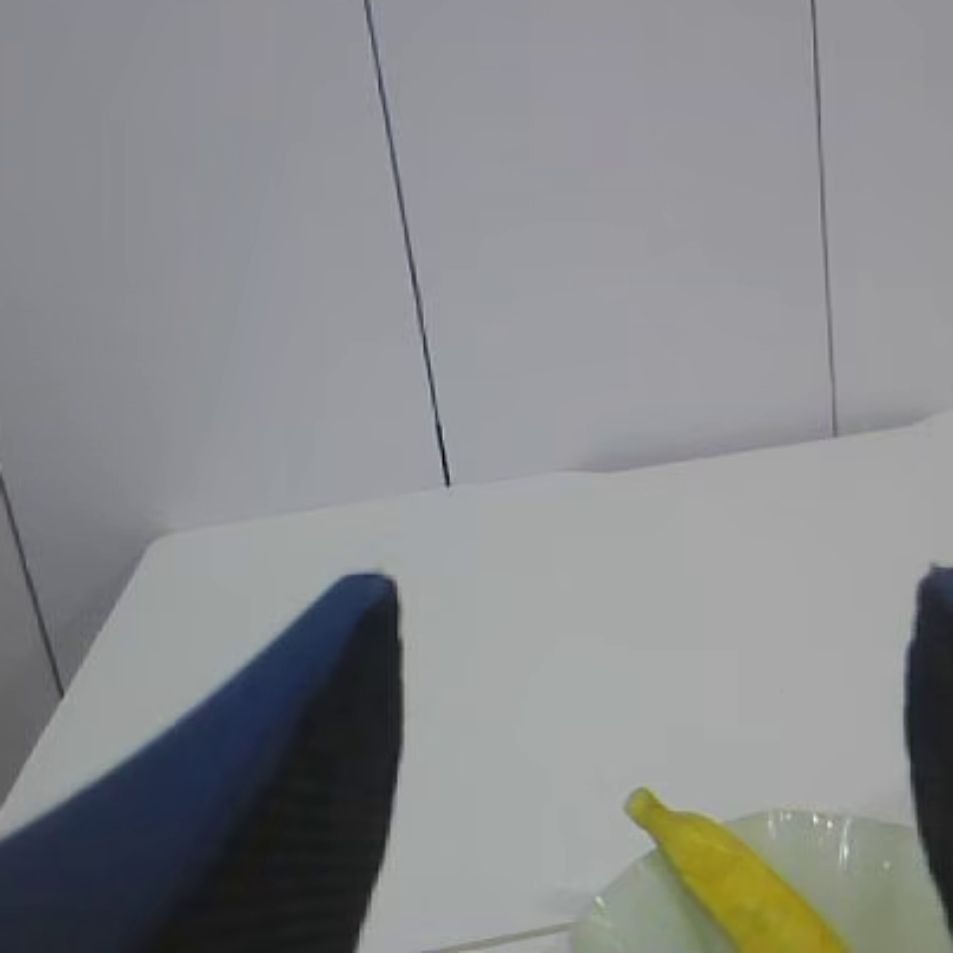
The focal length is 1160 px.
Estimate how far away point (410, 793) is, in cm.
70.6
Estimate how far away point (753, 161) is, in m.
1.081
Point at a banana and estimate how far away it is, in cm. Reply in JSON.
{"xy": [736, 878], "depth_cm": 53.6}
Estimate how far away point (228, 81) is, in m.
1.000
